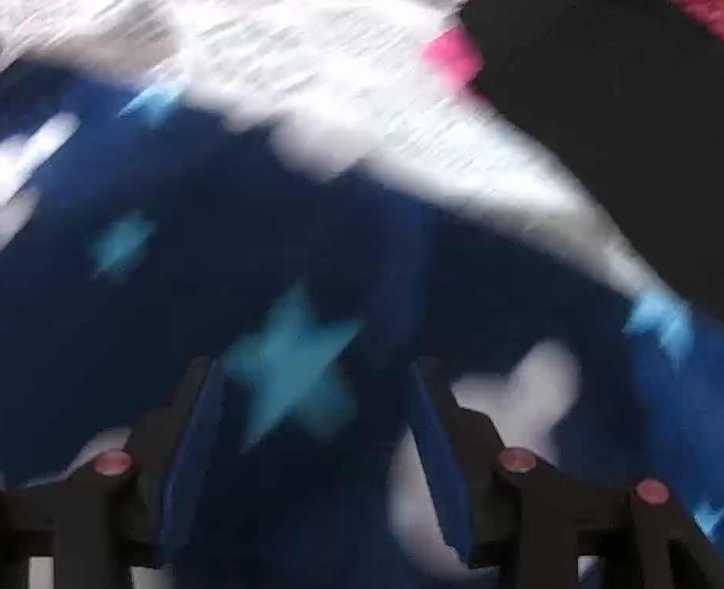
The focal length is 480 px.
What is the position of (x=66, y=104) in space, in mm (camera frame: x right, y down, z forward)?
(-195, -125, 255)

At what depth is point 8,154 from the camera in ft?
0.74

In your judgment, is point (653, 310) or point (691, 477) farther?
point (653, 310)

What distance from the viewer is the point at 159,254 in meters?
0.21

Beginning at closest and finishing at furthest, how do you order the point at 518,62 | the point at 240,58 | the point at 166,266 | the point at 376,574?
the point at 376,574 → the point at 166,266 → the point at 518,62 → the point at 240,58

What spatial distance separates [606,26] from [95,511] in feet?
1.14

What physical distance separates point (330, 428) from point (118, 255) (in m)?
0.12

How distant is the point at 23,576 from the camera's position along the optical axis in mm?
61

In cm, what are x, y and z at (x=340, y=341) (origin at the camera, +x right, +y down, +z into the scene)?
(-0.9, 1.9, 19.6)

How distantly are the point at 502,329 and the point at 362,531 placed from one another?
0.10 metres

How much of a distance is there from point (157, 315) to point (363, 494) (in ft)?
0.37

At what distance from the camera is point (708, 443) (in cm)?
18.3

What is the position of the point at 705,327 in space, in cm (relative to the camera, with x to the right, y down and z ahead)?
(18.9, 2.2, 21.2)

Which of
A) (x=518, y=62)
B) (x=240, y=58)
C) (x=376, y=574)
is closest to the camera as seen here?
(x=376, y=574)

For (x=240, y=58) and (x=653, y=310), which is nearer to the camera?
(x=653, y=310)

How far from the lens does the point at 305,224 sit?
0.720ft

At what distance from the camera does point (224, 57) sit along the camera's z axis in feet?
0.98

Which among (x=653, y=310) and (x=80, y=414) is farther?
(x=653, y=310)

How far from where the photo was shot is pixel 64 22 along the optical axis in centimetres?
32.1

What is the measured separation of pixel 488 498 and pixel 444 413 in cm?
2.7

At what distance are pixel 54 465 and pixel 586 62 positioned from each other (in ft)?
1.13

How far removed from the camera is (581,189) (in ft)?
0.82

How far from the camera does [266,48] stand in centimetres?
30.2
